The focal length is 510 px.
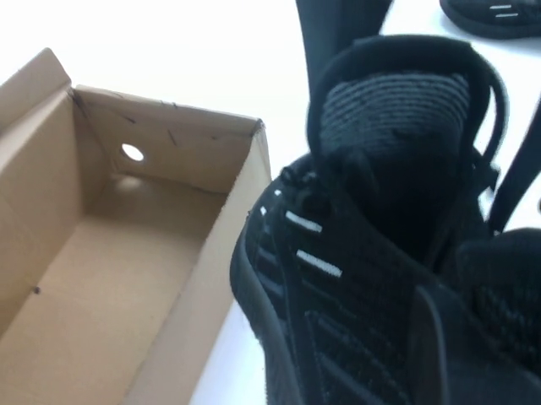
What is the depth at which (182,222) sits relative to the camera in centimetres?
55.1

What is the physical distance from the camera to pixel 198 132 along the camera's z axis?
1.607ft

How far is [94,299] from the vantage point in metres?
0.51

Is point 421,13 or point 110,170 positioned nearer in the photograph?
point 110,170

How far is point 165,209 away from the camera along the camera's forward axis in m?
0.56

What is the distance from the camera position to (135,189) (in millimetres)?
586

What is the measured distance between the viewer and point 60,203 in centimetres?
52.9

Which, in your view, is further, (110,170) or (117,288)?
(110,170)

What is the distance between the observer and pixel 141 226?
1.816ft

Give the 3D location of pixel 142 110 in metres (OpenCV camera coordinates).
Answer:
(-0.120, -0.099, 0.494)

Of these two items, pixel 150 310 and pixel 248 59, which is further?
pixel 248 59

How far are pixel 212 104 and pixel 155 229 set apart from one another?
202 mm

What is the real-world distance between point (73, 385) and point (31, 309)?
0.10 metres

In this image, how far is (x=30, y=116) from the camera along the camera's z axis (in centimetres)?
49.8

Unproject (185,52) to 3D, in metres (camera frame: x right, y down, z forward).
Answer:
(-0.117, -0.231, 0.738)

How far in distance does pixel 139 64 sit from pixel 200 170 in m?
0.28

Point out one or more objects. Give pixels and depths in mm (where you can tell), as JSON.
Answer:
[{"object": "box", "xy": [128, 278], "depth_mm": 516}, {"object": "shoe", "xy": [379, 252]}]
